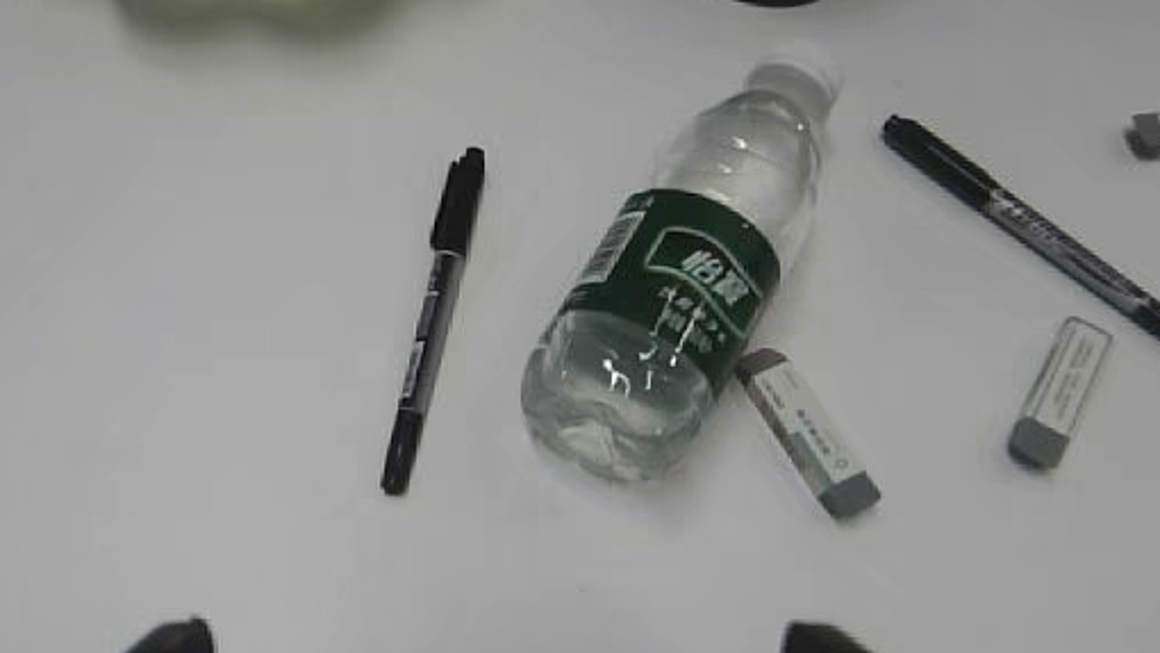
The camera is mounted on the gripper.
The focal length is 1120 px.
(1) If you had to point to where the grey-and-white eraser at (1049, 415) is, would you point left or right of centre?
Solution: right
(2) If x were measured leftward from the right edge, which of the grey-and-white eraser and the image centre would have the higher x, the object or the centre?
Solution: the centre
